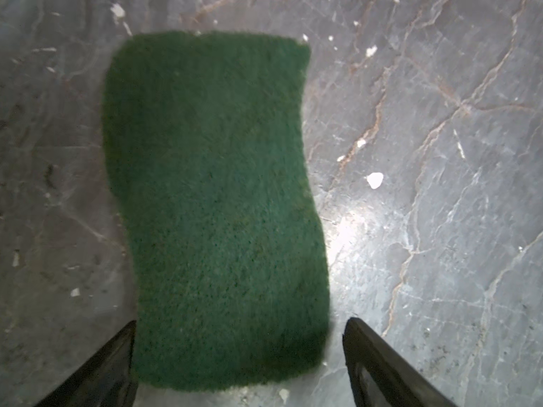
From the wrist camera view, is the dark green wavy sponge seen at [204, 161] on the gripper's left side? (Y/N) Y
Looking down the gripper's axis, how far ahead of the tips is the dark green wavy sponge seen at [204, 161] in millimetres? Just the number. 33
Where does the dark green wavy sponge seen at [204, 161] lie vertically with respect to the gripper's line of approach, according to the wrist camera in millimetres? Just the number. Count down as positive. -58
